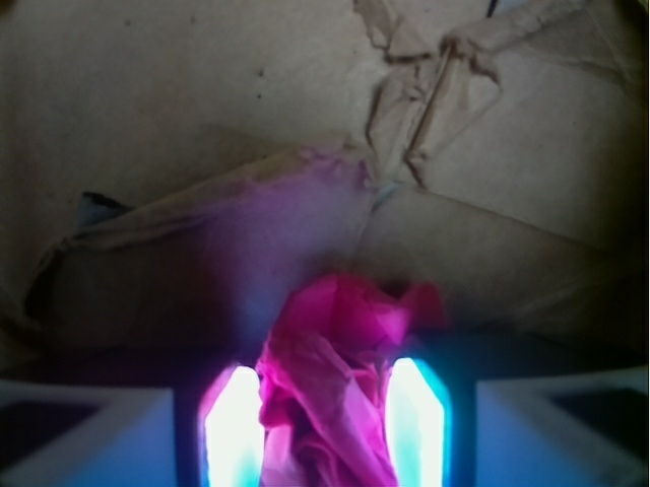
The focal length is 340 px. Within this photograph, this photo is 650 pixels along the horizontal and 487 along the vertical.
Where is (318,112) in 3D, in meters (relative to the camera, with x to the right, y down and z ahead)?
(0.002, -0.024, 0.057)

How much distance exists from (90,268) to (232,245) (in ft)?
0.091

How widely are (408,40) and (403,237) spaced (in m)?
0.035

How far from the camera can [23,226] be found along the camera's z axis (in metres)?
0.059

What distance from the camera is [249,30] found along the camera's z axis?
0.052 m

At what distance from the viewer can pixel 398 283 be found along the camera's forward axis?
0.067 metres

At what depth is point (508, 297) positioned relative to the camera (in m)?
0.068

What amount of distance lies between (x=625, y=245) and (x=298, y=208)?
2.83 inches

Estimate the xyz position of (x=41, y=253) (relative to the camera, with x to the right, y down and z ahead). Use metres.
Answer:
(-0.051, 0.001, 0.061)

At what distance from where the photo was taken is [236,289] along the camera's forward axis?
0.215ft

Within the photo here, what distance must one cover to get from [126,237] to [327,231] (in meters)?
0.038

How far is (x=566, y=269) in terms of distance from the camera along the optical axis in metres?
0.068

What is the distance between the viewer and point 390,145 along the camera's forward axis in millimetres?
60

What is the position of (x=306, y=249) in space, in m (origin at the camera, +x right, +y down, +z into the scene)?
(-0.001, 0.000, 0.064)

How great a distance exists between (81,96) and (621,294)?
4.53 inches

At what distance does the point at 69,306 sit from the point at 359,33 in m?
0.074

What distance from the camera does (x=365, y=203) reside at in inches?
2.46

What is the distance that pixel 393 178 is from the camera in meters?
0.061
